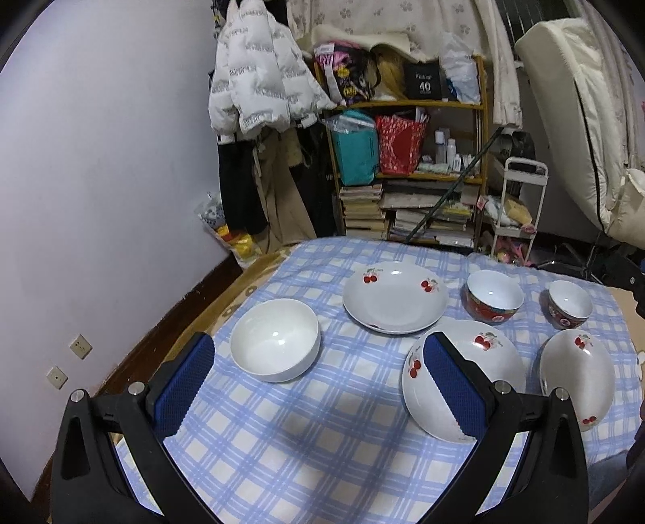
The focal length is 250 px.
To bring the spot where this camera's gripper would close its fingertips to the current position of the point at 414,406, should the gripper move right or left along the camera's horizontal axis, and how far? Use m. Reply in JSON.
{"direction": "right", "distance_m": 0.119}

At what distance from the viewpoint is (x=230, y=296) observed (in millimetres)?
618

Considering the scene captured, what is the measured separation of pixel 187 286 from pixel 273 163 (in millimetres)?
741

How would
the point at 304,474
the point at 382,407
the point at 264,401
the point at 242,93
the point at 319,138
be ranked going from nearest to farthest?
the point at 304,474
the point at 382,407
the point at 264,401
the point at 242,93
the point at 319,138

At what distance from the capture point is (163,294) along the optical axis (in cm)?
102.2

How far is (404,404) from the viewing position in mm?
279

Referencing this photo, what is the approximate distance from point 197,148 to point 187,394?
1261 millimetres

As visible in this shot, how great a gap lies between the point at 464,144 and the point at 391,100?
434mm

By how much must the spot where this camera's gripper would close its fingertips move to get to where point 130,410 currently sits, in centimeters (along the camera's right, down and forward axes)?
(-5.7, 1.0, -8.2)

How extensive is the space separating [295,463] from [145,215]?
1.08 metres

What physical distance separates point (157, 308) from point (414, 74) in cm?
152.4

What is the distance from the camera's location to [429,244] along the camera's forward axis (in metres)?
1.16

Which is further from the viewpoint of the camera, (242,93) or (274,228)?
(274,228)

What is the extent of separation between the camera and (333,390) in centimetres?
31.4

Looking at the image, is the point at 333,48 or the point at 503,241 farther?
the point at 503,241

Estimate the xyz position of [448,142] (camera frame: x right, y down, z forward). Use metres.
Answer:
(0.582, -0.537, 0.915)

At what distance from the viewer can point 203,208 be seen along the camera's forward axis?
1086mm

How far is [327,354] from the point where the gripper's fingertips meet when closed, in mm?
255

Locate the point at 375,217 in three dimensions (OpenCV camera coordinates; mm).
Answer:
(262, -214, 1138)

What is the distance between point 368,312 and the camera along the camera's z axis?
42.0cm

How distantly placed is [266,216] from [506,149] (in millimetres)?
1089

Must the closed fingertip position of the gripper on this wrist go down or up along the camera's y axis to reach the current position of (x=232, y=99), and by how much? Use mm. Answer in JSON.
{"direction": "up", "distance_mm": 569}

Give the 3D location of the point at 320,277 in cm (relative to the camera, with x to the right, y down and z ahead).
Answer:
(0.3, 3.0, 52.1)

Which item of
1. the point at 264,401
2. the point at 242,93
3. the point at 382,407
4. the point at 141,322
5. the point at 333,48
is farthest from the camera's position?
the point at 141,322

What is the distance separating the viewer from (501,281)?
37.1 cm

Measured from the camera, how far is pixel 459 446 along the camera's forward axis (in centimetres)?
20.7

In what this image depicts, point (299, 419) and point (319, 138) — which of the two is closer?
point (299, 419)
